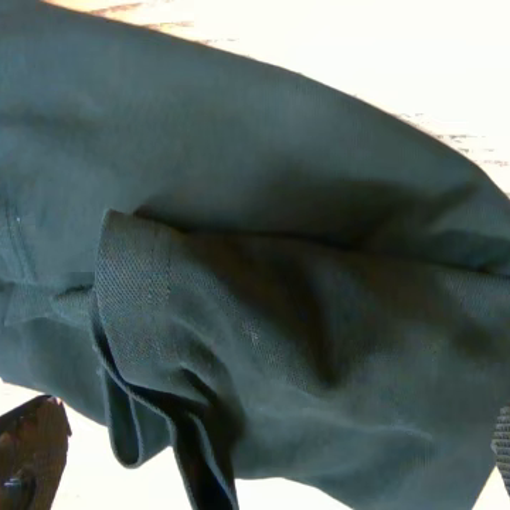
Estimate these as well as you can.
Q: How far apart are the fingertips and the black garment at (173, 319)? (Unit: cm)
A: 6.1 centimetres
